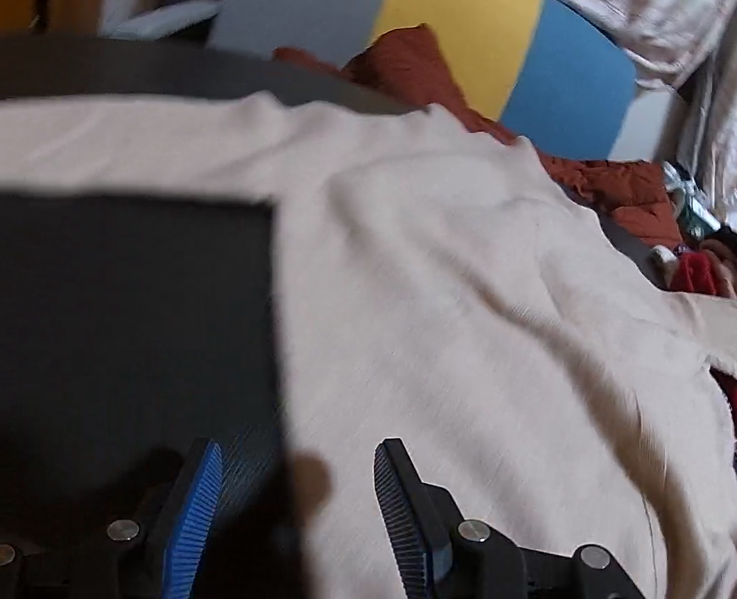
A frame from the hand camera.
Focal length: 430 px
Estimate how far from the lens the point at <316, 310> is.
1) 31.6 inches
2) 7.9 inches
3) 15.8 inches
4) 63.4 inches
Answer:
2
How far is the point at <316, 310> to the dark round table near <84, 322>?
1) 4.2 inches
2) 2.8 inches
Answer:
1
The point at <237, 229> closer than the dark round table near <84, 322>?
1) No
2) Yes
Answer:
1
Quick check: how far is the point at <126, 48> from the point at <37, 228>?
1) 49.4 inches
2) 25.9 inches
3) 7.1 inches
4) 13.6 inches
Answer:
4
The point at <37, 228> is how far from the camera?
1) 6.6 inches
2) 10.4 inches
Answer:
1
